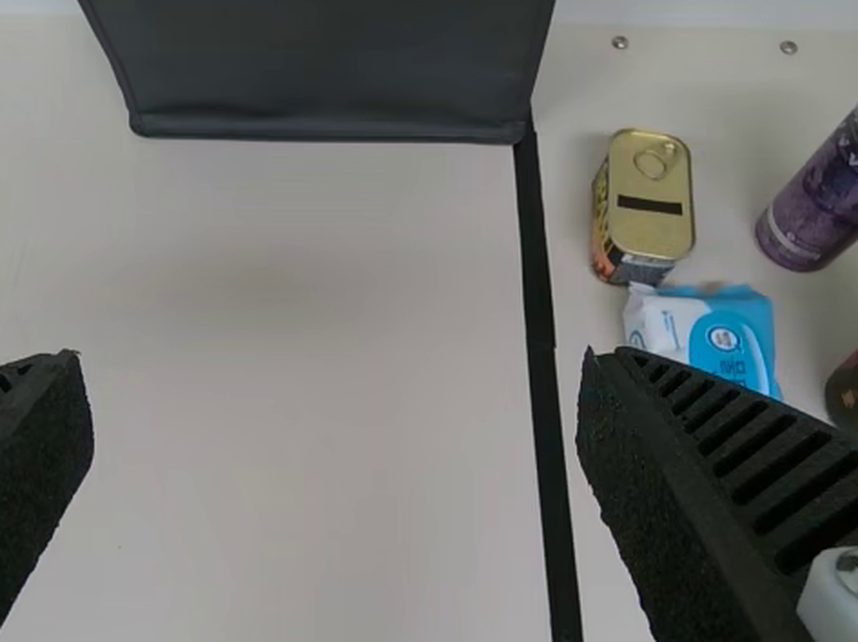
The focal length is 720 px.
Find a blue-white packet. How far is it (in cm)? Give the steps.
Location: (717, 332)
Edges: (630, 294), (773, 347)
Span in the image = sqrt((773 - 630)^2 + (347 - 294)^2) = 153 px
Actual span ≈ 8.9 cm
Depth = focal length * actual span / span in the image = 720 * 8.9 / 153 = 41.9 cm
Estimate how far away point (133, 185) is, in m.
0.52
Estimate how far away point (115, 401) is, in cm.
45.2
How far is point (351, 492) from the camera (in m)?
0.43
